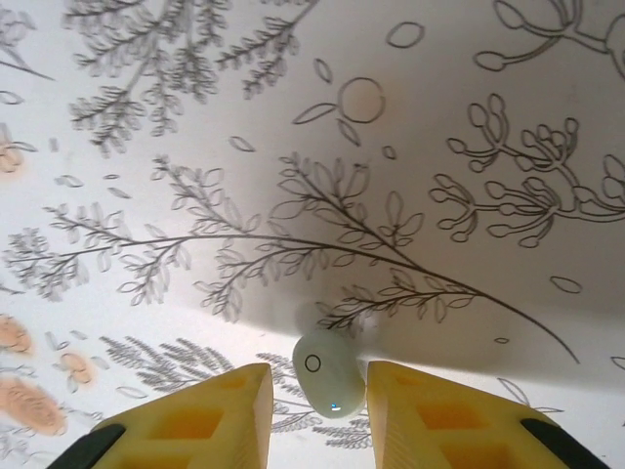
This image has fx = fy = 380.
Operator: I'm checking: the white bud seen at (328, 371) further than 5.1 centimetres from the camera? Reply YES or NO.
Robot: YES
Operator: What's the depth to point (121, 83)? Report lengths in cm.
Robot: Approx. 8.5 centimetres
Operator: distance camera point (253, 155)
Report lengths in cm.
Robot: Approx. 8.5 centimetres
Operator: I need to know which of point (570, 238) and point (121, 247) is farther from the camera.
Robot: Point (121, 247)
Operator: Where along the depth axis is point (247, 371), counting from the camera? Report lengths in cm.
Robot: Approx. 8.5 centimetres
